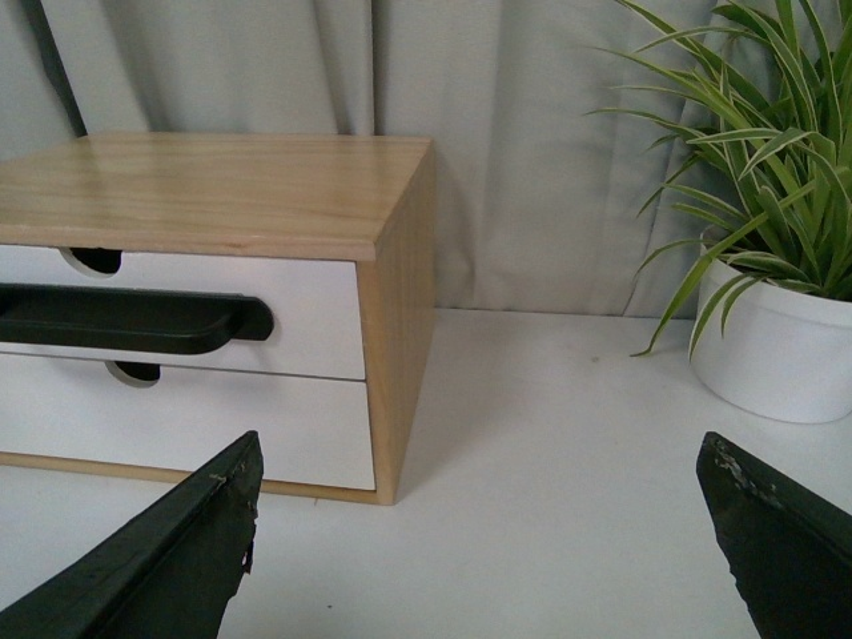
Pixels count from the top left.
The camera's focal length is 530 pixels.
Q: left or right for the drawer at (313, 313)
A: Left.
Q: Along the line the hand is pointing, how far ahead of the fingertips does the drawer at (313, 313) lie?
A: 18.9 centimetres.
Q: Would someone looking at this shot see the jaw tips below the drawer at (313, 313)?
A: Yes.
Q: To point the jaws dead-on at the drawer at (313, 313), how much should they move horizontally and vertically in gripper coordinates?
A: Left: 7.3 centimetres and down: 7.6 centimetres.
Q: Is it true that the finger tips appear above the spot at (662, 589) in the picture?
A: Yes.
